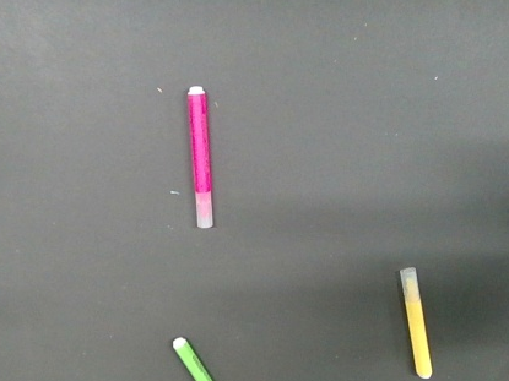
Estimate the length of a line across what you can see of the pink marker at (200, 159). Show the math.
Real span ≈ 13.4 cm
Edge pixels: (196, 86), (204, 226)
Span in pixels = sqrt((204 - 196)^2 + (226 - 86)^2) = 140 px
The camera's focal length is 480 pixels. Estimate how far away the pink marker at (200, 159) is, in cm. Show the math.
Depth = focal length * real span / span in pixels = 480 * 13.4 / 140 = 45.9 cm
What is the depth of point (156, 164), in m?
0.46
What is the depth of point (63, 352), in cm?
53.2
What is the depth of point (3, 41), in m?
0.43
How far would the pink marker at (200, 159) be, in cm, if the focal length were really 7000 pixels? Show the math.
Depth = focal length * real span / span in pixels = 7000 * 13.4 / 140 = 670.0 cm
